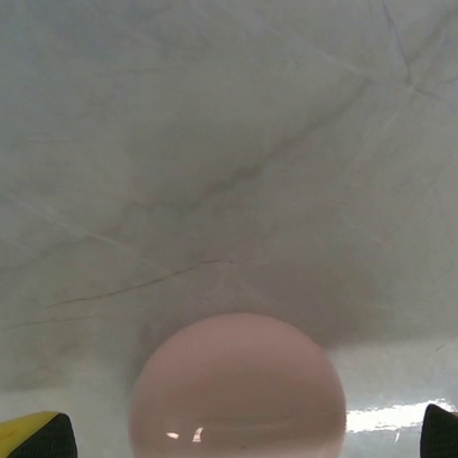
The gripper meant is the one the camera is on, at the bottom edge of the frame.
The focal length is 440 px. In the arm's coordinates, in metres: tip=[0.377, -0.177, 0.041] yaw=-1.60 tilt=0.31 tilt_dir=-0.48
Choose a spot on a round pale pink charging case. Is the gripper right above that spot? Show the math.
Round pale pink charging case: pixel (236, 418)
Spot straight below the gripper: (249, 434)
Offset right in the image ≈ -0.002 m
Offset up in the image ≈ 0.004 m
Image right, in the arm's axes = (cos(yaw), sin(yaw)) = (cos(-1.60), sin(-1.60)) = (-0.029, -1.000)
Image up, in the arm's axes = (-sin(yaw), cos(yaw)) = (1.000, -0.029)
Move = offset right × image right + offset up × image up = -0.002 × (-0.029, -1.000) + 0.004 × (1.000, -0.029) = (0.004, 0.002) m
Target = tip + move = (0.377, -0.177) + (0.004, 0.002) = (0.381, -0.175) m
Length of the move = √(0.004² + 0.002²) = 0.004 m
Lined up (within 0.02 m)? 0.004 < 0.02, so yes
